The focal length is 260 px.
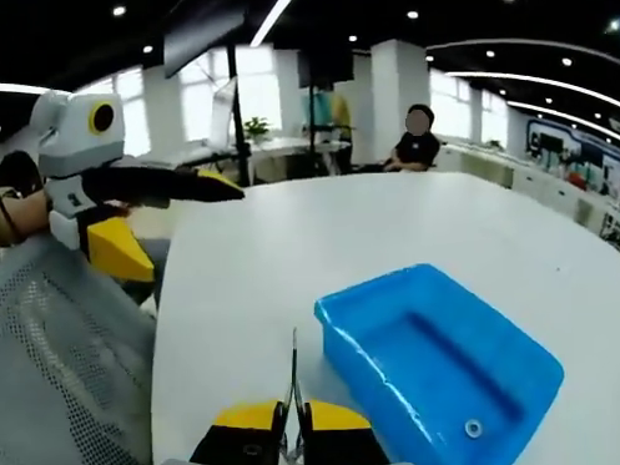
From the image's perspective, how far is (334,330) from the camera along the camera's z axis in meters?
0.159

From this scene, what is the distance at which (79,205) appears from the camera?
11.3 cm

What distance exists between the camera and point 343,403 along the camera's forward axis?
15.6 cm

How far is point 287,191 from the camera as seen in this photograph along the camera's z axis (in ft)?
2.217

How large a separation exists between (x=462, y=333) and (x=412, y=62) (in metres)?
4.069

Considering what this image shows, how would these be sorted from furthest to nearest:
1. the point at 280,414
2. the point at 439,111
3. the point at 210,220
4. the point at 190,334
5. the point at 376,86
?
the point at 439,111, the point at 376,86, the point at 210,220, the point at 190,334, the point at 280,414

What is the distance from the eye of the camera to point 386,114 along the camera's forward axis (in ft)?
11.480

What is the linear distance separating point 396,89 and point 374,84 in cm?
50.2

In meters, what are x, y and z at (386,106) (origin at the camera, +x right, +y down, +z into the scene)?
(1.120, -1.871, 3.445)

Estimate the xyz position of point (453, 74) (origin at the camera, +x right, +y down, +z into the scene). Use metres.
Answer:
(2.905, -3.316, 4.049)

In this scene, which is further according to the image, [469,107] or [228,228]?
[469,107]

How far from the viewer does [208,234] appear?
43.9 cm

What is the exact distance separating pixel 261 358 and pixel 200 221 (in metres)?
0.388

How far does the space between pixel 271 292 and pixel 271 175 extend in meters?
2.729

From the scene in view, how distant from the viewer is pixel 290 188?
27.74 inches

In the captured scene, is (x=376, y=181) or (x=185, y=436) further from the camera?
(x=376, y=181)

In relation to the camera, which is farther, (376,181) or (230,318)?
(376,181)

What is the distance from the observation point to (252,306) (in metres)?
0.261

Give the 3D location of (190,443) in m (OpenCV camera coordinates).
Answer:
(-0.079, 0.138, 0.120)

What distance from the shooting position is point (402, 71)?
3037mm

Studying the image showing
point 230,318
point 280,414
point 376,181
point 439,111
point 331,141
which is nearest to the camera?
point 280,414

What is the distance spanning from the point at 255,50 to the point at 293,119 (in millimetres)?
1357

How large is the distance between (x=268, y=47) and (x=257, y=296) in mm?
4448
